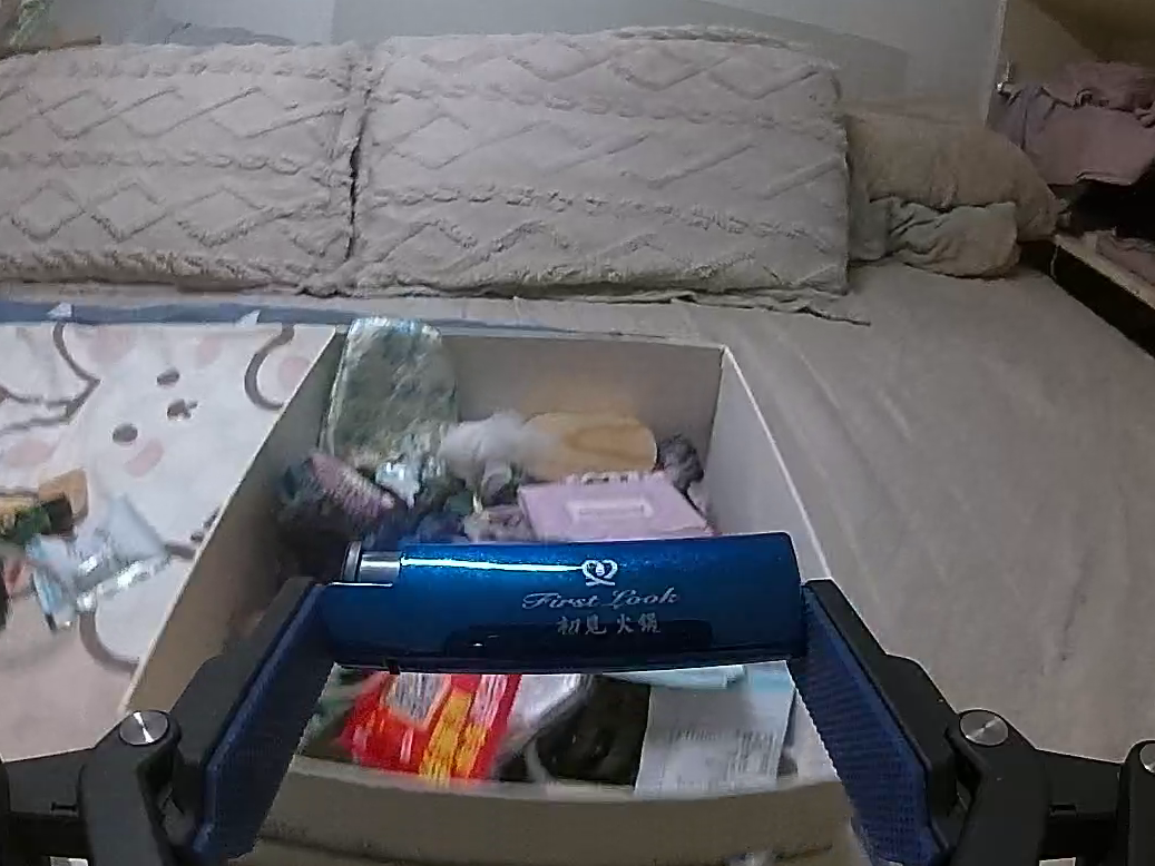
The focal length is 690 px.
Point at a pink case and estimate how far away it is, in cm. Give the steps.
Pixel: (615, 511)
Endpoints: (524, 512), (691, 504)
Apparent size = √((691 - 524)² + (512 - 504)²) = 167 px
Physical size ≈ 9.7 cm
Depth = focal length · physical size / apparent size = 690 · 9.7 / 167 = 40.1 cm
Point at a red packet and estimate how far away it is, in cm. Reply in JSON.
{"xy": [437, 722], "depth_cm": 23.9}
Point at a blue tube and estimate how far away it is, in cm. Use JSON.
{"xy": [570, 600], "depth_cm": 10.5}
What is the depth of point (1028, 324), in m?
0.878
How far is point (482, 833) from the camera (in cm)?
19.3
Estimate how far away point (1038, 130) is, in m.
1.055
